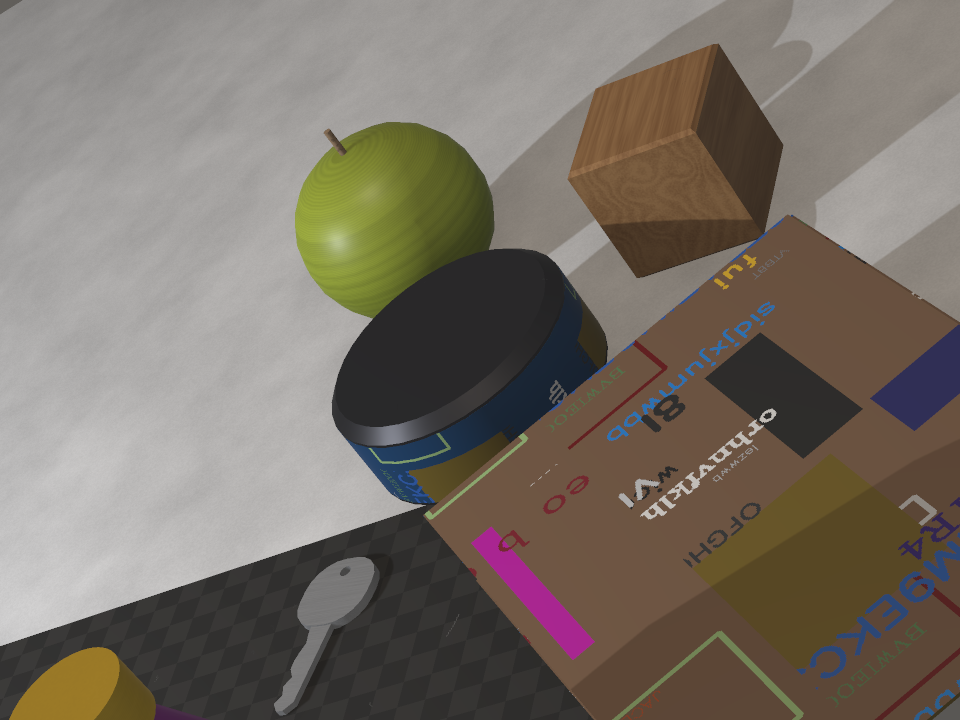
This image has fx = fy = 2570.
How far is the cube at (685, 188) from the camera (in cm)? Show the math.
Physical span ~ 6.4 cm
Opposite edges: (641, 71), (710, 254)
Span in pixels = sqrt((710 - 641)**2 + (254 - 71)**2) = 196 px
Distance = focal length * physical span / span in pixels = 2570 * 6.4 / 196 = 83.9 cm
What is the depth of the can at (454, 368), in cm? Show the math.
Physical span ~ 8.3 cm
Opposite edges: (355, 450), (565, 277)
Span in pixels = sqrt((565 - 355)**2 + (450 - 277)**2) = 272 px
Distance = focal length * physical span / span in pixels = 2570 * 8.3 / 272 = 78.4 cm
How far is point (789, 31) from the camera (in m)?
0.889
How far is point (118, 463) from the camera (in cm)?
93.2
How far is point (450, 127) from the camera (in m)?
0.981
